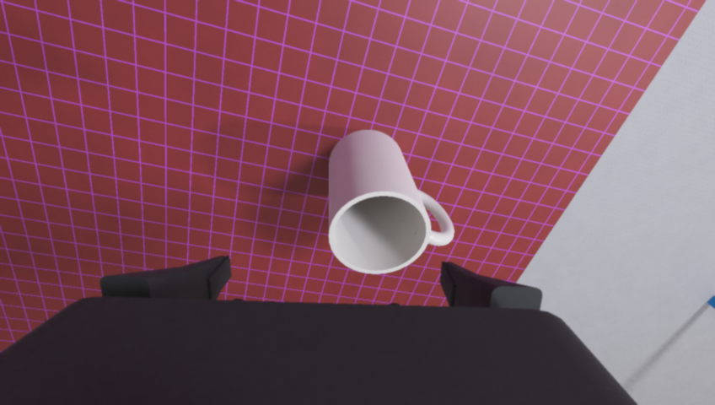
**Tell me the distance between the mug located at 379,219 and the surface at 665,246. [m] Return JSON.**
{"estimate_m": 1.570}

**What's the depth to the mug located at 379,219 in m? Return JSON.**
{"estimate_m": 0.302}

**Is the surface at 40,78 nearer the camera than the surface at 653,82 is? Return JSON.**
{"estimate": true}

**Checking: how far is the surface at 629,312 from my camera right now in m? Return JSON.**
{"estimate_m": 1.551}

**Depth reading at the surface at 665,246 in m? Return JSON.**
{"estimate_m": 1.357}

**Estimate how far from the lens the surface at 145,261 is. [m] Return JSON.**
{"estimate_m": 0.364}

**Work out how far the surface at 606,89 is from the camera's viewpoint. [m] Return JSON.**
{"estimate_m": 0.301}

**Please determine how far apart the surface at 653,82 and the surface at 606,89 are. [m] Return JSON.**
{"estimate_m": 0.983}

